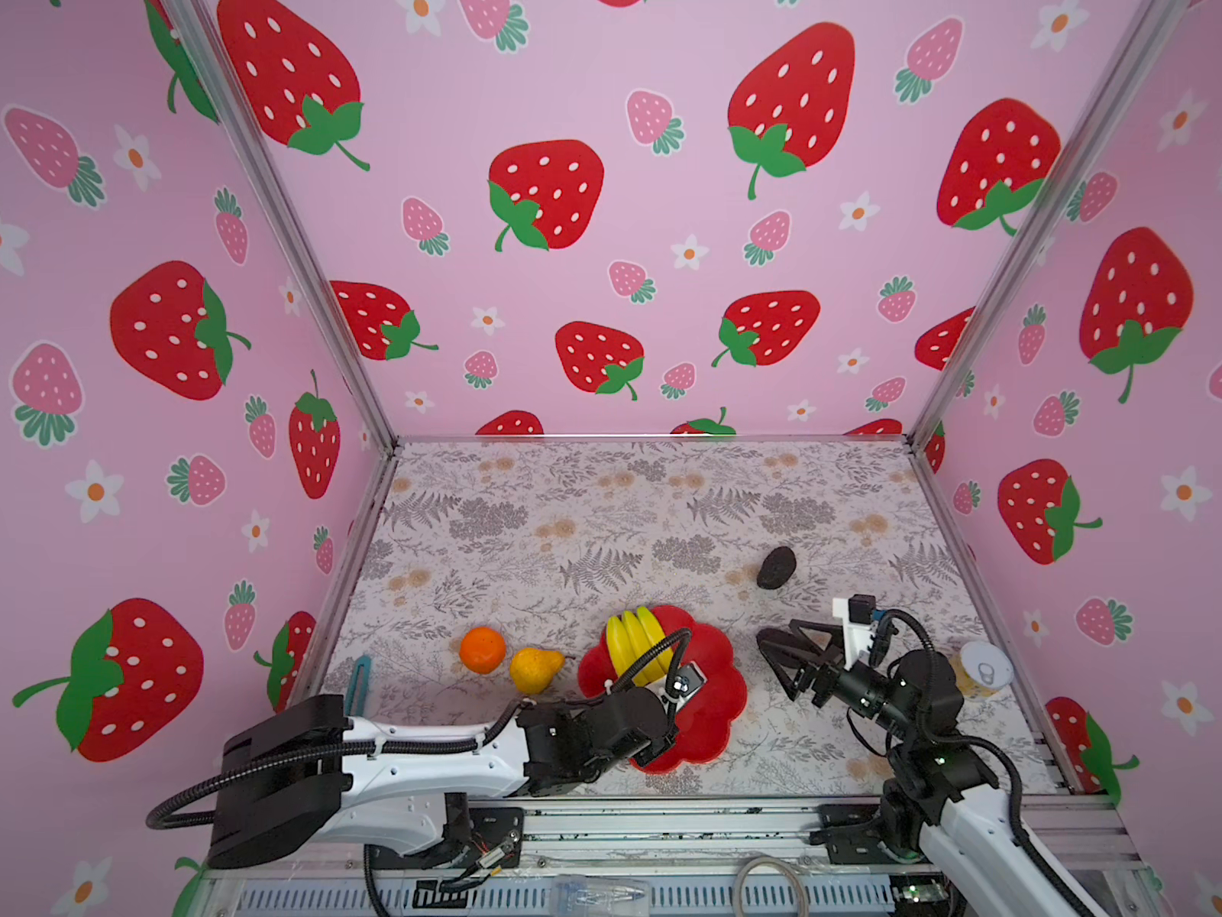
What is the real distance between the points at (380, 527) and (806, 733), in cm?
84.8
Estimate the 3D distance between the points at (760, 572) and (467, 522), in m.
0.572
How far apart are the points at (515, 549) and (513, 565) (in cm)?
3.4
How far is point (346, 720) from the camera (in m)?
0.467
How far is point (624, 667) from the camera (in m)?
0.847
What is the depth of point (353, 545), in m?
1.128
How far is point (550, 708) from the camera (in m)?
0.607
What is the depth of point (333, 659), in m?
0.925
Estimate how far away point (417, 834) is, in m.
0.604
